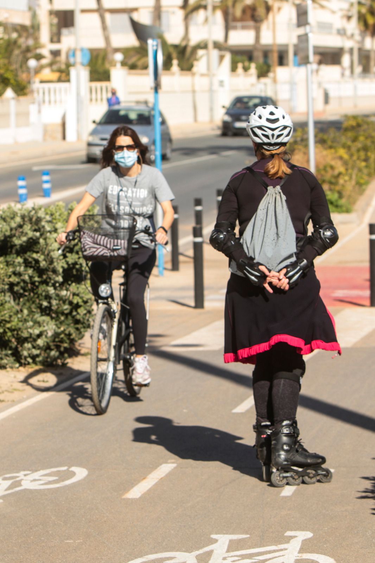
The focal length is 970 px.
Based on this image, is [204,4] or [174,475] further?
[204,4]

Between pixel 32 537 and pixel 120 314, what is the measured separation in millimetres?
2669

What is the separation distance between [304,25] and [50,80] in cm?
4171

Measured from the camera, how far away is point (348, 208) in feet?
60.2

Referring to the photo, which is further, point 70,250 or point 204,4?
point 204,4

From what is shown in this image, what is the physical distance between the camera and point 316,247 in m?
4.87

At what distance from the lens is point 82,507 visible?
4.89 meters

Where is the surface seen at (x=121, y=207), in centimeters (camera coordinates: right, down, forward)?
(-47, -53, 695)

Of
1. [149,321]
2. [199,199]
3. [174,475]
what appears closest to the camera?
[174,475]

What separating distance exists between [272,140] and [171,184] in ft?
62.9

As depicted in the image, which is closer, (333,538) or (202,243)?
(333,538)

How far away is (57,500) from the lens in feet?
16.5

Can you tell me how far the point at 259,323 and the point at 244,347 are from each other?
0.51ft

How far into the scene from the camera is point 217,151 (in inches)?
1334

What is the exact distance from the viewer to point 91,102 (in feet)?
146

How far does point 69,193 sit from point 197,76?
36626 millimetres

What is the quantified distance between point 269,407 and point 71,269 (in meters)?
3.17

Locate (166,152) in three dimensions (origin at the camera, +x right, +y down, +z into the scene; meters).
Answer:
(-0.68, -4.09, 30.75)

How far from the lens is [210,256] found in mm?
15461

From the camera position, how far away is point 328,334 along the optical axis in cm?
500

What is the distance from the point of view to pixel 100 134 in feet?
94.1

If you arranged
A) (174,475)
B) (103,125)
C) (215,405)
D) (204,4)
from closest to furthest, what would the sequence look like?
(174,475) → (215,405) → (103,125) → (204,4)

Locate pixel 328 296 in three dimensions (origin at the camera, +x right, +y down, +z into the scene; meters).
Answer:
(1.68, 0.18, 11.54)
